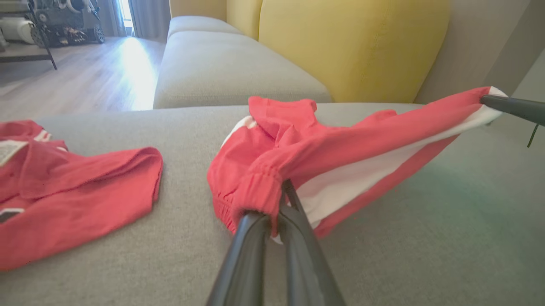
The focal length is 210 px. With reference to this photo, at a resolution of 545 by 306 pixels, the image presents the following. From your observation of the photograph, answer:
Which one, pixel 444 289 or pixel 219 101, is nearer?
pixel 444 289

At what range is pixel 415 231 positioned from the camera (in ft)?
0.704

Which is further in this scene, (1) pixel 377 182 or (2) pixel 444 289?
(2) pixel 444 289

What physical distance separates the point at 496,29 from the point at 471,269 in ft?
2.440

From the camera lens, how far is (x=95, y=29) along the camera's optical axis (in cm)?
233.4

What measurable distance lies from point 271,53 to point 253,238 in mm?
1074

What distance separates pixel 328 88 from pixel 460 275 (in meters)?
0.709

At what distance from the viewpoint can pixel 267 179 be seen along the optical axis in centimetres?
8.4

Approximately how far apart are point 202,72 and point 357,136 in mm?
623

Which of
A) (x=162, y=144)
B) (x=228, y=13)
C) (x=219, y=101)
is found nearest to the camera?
(x=162, y=144)

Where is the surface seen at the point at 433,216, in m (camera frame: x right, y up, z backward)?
(0.183, -0.063, -0.232)

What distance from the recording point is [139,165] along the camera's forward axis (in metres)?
0.233

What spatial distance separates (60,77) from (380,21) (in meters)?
2.072

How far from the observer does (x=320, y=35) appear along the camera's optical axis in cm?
79.6

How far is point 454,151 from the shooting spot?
1.164 ft

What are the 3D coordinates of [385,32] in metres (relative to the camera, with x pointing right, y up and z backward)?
(0.319, 0.370, -0.579)

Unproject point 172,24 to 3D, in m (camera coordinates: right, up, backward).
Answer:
(-0.850, 1.169, -1.721)

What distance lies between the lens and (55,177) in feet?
0.603

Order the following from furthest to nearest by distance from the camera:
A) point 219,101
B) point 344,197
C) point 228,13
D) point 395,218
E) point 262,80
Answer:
point 228,13, point 262,80, point 219,101, point 395,218, point 344,197

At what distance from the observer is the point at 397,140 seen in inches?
5.65

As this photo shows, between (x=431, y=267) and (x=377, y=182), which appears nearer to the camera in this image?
(x=377, y=182)

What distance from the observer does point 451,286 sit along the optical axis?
0.595ft

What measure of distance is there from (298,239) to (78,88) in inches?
73.48
